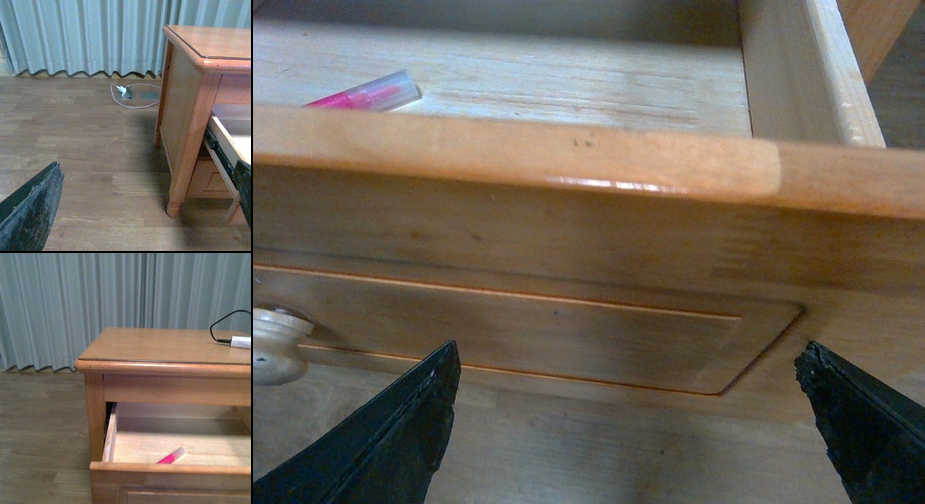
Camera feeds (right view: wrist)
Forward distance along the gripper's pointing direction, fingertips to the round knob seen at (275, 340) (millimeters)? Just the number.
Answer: 14
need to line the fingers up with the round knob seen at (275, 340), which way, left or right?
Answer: left
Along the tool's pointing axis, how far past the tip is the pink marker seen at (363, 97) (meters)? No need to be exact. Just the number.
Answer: 0.16
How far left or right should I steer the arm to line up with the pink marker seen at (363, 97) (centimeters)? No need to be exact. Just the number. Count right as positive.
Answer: -13
